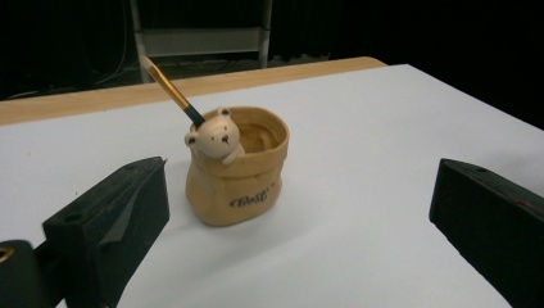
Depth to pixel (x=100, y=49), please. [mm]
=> 1533 mm
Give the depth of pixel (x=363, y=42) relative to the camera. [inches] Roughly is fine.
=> 56 in
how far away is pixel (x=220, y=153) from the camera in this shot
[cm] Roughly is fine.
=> 18 cm
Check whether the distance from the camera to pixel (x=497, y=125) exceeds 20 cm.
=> Yes
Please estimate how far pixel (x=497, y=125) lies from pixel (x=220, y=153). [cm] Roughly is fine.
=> 48 cm
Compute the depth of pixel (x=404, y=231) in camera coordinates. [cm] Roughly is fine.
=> 26 cm
